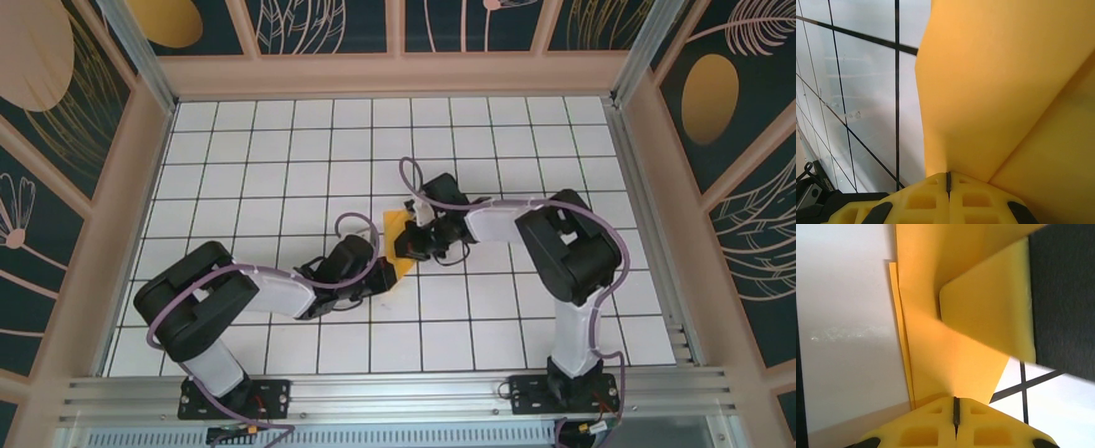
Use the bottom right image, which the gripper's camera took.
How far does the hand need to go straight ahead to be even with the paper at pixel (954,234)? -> roughly 4 cm
